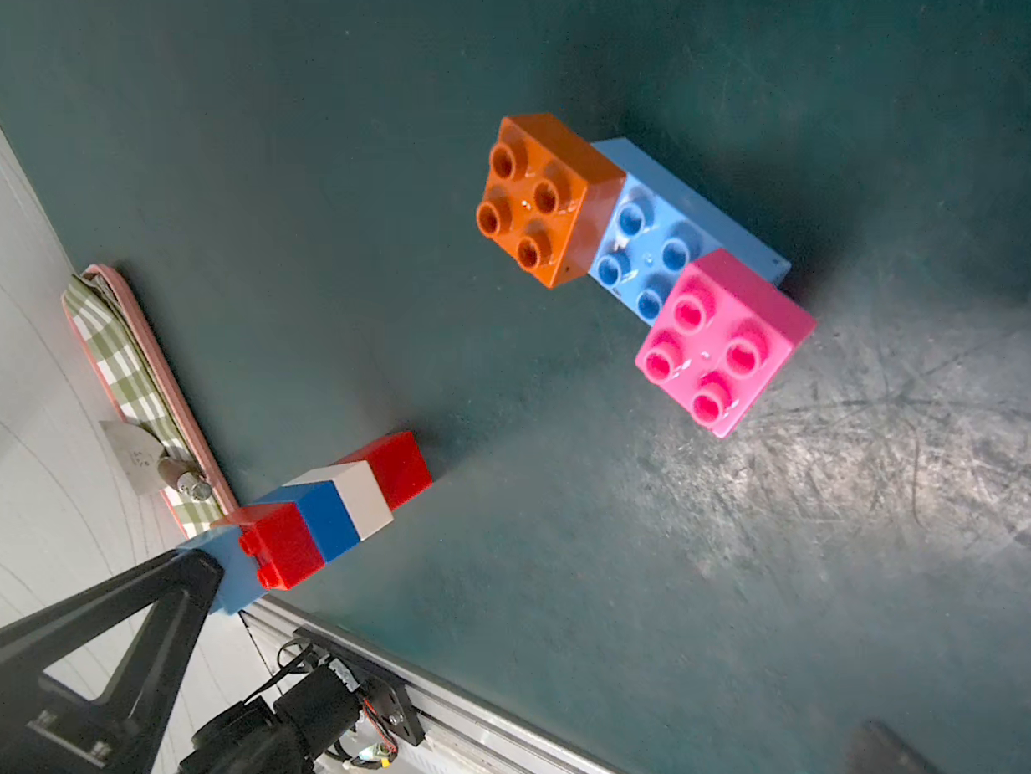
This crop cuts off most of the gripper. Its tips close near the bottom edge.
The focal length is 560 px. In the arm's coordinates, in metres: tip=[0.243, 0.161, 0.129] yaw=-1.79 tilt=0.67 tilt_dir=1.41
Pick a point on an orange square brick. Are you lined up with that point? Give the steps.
Orange square brick: pixel (547, 197)
Where the gripper would land if lowered straight down: (797, 459)
Error right in the picture ≈ -0.069 m
Error up in the picture ≈ 0.072 m
Picture right, in the arm's axes = (cos(yaw), sin(yaw)) = (cos(-1.79), sin(-1.79)) = (-0.217, -0.976)
Picture up, in the arm's axes = (-sin(yaw), cos(yaw)) = (0.976, -0.217)
Move = error right · picture right + error up · picture up = -0.069 · (-0.217, -0.976) + 0.072 · (0.976, -0.217) = (0.085, 0.052) m
New position = tip + move = (0.243, 0.161) + (0.085, 0.052) = (0.328, 0.213) m
Distance to move = √(0.085² + 0.052²) = 0.100 m
Lined up (within 0.02 m)? 0.100 ≥ 0.02, so no
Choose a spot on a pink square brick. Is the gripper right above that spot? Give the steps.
Pink square brick: pixel (725, 341)
Where the gripper would land if lowered straight down: (797, 459)
Error right in the picture ≈ -0.014 m
Error up in the picture ≈ 0.044 m
Picture right, in the arm's axes = (cos(yaw), sin(yaw)) = (cos(-1.79), sin(-1.79)) = (-0.217, -0.976)
Picture up, in the arm's axes = (-sin(yaw), cos(yaw)) = (0.976, -0.217)
Move = error right · picture right + error up · picture up = -0.014 · (-0.217, -0.976) + 0.044 · (0.976, -0.217) = (0.046, 0.004) m
New position = tip + move = (0.243, 0.161) + (0.046, 0.004) = (0.289, 0.165) m
Distance to move = √(0.046² + 0.004²) = 0.046 m
Lined up (within 0.02 m)? 0.046 ≥ 0.02, so no
